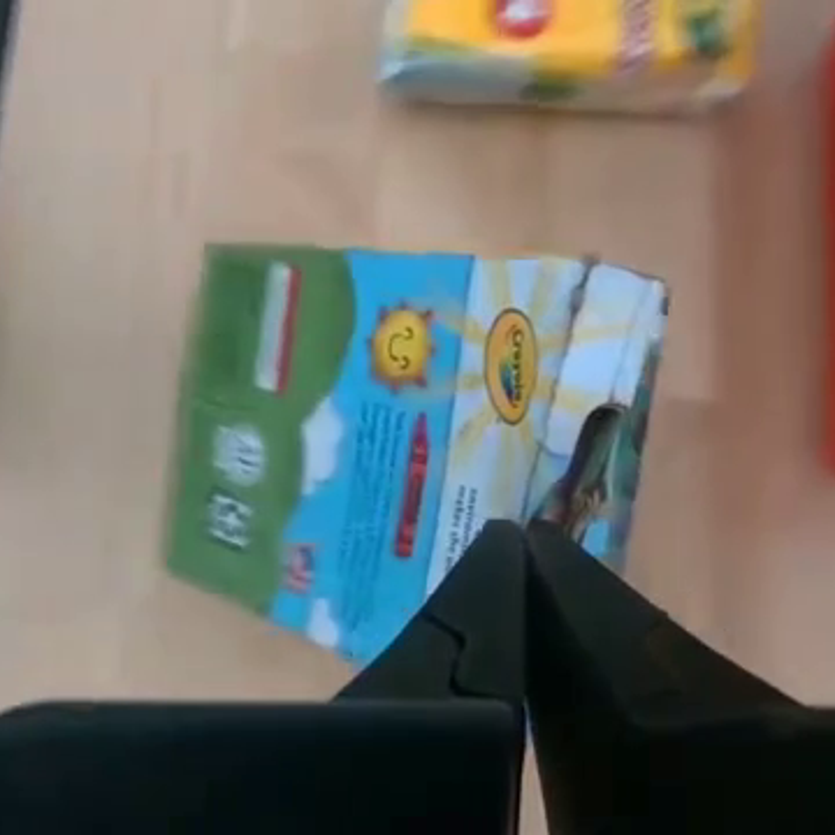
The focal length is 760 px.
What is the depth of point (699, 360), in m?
0.200
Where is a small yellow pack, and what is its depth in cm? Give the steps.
Location: (641, 56)
Opposite edges: (383, 56), (752, 56)
Apparent size = 752 - 383 = 369 px
True size ~ 9.2 cm
Depth = focal length * true size / apparent size = 760 * 9.2 / 369 = 18.9 cm
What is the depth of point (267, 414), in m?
0.154
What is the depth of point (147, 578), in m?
0.185
